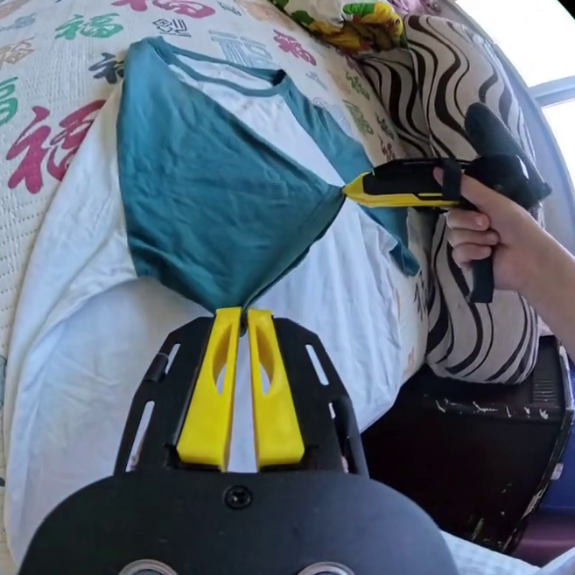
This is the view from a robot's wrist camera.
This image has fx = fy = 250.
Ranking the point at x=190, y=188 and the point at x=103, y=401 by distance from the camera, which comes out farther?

the point at x=190, y=188

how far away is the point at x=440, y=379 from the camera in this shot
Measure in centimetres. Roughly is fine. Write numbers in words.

forty-eight centimetres

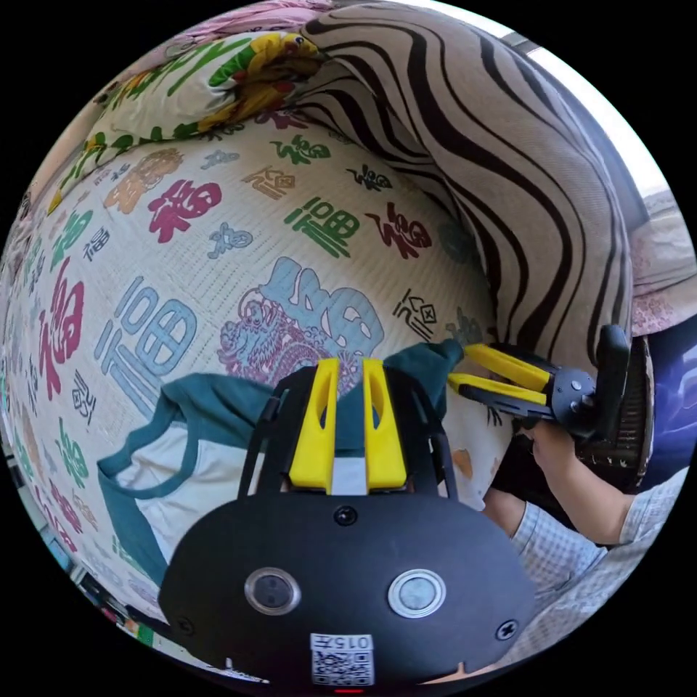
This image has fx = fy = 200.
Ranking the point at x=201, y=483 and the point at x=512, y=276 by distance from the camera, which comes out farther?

the point at x=512, y=276

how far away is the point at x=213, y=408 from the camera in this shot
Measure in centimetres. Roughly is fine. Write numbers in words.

twenty-four centimetres

